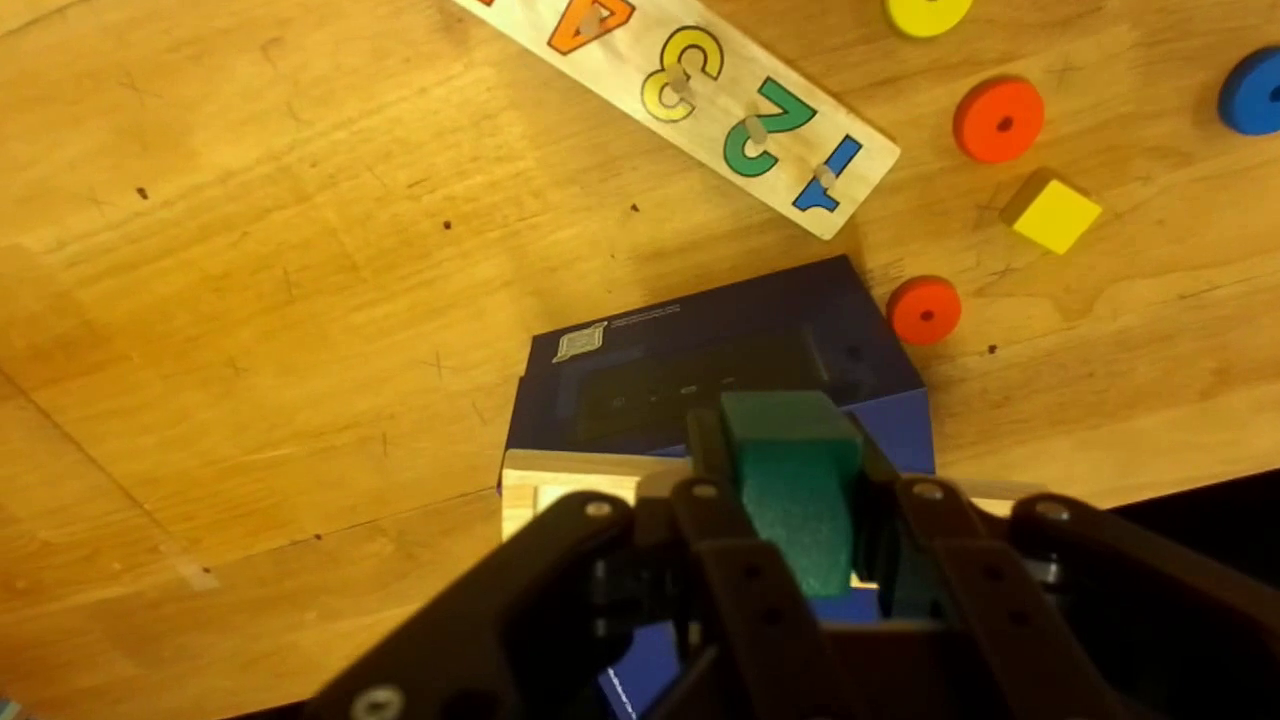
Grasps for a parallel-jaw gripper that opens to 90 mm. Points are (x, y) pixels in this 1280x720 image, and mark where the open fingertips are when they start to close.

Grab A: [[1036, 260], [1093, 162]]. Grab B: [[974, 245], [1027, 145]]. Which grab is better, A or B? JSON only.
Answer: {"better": "A", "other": "slips"}

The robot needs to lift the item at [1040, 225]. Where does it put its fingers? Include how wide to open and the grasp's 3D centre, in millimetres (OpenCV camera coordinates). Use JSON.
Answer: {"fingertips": [[992, 203], [1102, 198]], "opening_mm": 52, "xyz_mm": [194, -78, 353]}

